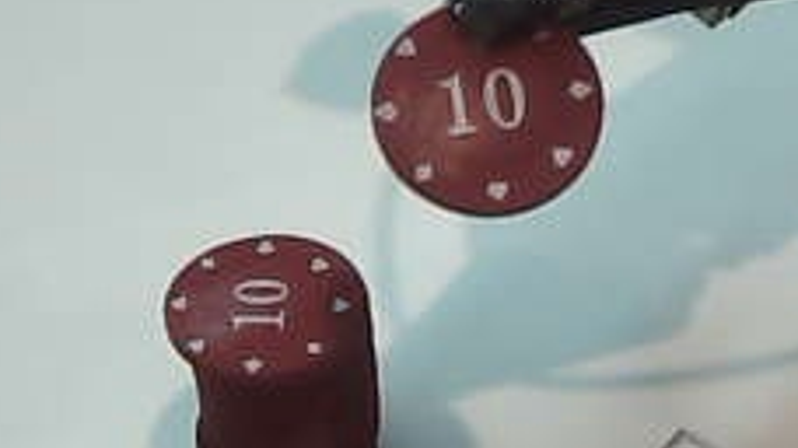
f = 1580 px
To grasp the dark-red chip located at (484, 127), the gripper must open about 0.038 m.
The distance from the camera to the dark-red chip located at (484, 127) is 0.262 m.
